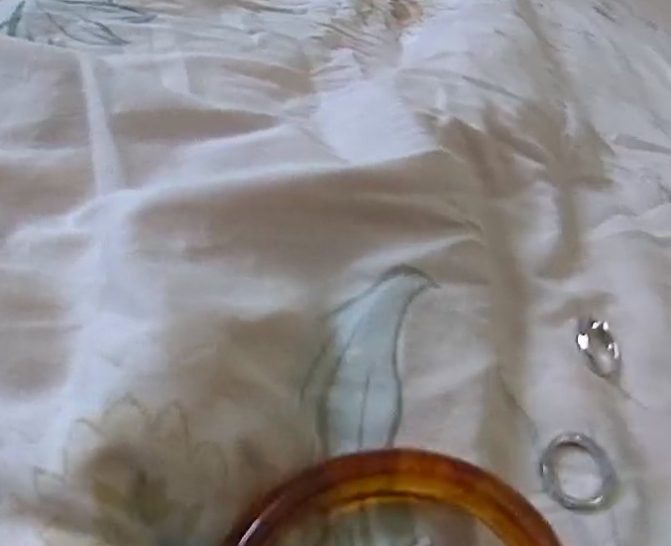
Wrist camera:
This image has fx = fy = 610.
Q1. distance the point at (562, 29) and the point at (427, 528)
[cm] Just the number.
A1. 47.0

Q2. I want to know how far the point at (602, 280) is from the point at (660, 500). [cm] Just the number.
A2. 8.5

Q3. Which is further into the scene, the point at (20, 268) or the point at (562, 29)?
A3. point at (562, 29)

Q4. distance from camera to the point at (596, 240), in cm? Just the number.
A4. 22.7

Q5. Distance of the point at (19, 468) from the lens, in cm? Just the number.
A5. 8.6

Q6. Camera-to-point at (660, 500) range, in cm? Just the number.
A6. 14.9

Q7. Which one is less deep in the scene, the point at (602, 280) or the point at (427, 528)?
A7. point at (427, 528)

